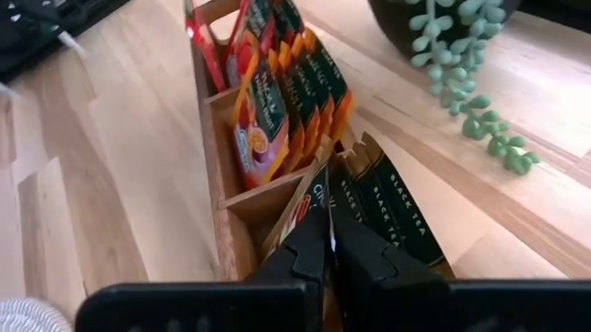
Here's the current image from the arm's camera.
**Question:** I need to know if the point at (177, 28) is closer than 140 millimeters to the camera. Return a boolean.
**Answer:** False

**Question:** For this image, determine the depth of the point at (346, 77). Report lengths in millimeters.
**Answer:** The point at (346, 77) is at a depth of 230 millimeters.

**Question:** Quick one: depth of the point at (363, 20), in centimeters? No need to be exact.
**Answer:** The camera is separated from the point at (363, 20) by 26 centimeters.

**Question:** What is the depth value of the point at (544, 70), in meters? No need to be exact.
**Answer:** The range from the camera to the point at (544, 70) is 0.18 meters.

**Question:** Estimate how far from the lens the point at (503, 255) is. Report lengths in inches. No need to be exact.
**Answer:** In this image, the depth of the point at (503, 255) is roughly 6 inches.

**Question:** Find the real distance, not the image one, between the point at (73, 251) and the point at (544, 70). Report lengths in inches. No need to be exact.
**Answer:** The estimated distance from the point at (544, 70) to the point at (73, 251) is 14 inches.

